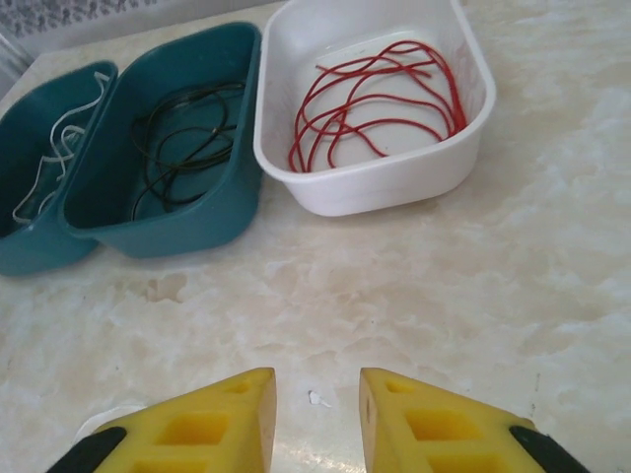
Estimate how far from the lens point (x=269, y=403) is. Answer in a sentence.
Its depth is about 3.2 inches.
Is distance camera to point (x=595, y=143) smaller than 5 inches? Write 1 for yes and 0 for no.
0
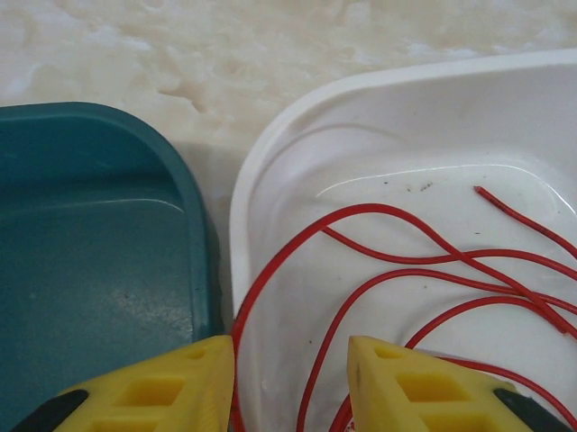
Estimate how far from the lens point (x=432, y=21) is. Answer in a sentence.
Its depth is about 7.4 inches.
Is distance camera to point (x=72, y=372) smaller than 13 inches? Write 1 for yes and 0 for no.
1
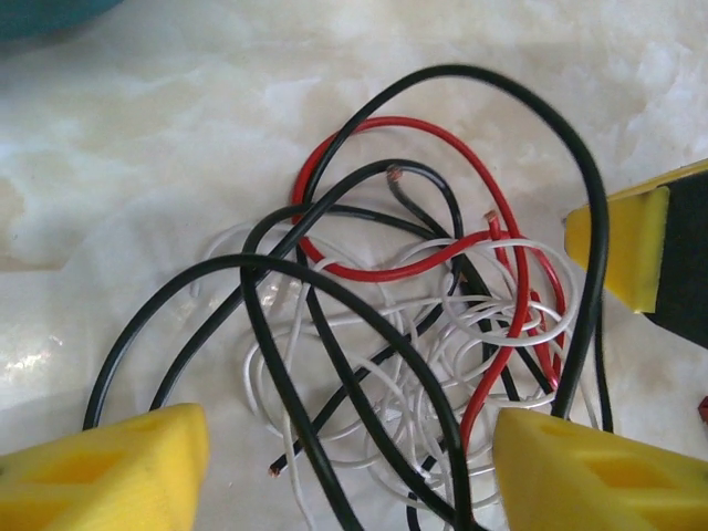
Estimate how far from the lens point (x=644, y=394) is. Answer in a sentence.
Its depth is about 8.3 inches.
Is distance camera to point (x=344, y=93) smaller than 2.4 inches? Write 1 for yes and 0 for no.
0
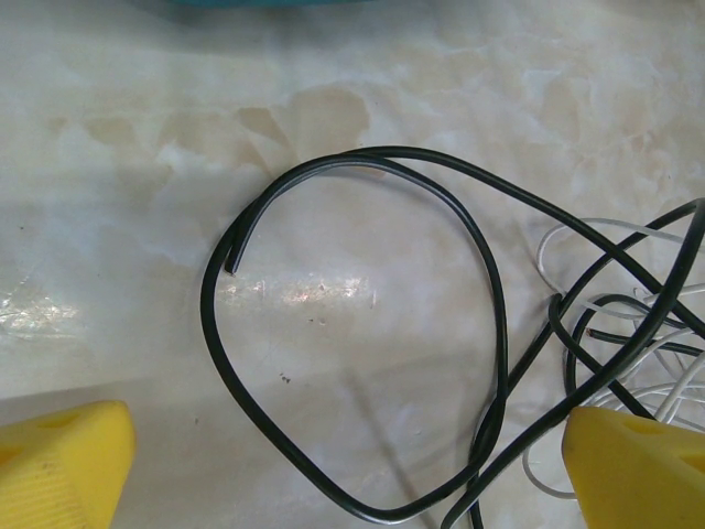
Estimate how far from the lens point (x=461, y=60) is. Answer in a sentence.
Its depth is about 5.9 inches.
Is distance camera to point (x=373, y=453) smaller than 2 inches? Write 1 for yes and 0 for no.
0
